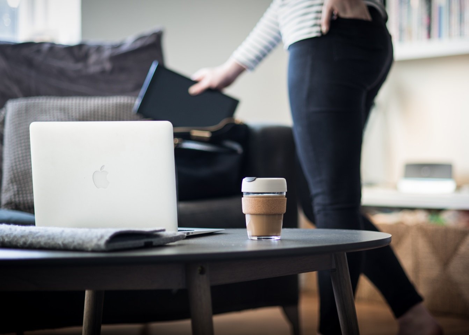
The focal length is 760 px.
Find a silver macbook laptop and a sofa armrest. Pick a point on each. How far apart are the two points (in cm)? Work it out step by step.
Silver macbook laptop: at (105, 174), depth ~ 143.8 cm
Sofa armrest: at (275, 161), depth ~ 235.8 cm
Difference in the image plane ~ 36.9 cm
Depth difference = 235.8 - 143.8 = 92.0 cm
Straight-line distance = sqrt(difference in the image plane**2 + depth difference**2) = sqrt(36.9**2 + 92.0**2) = 99.1 cm
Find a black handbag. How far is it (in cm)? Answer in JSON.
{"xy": [210, 159], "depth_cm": 232.5}
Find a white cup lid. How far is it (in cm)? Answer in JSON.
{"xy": [263, 185], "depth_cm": 143.0}
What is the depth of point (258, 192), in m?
1.439
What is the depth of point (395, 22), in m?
3.262
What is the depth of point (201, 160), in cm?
232.3
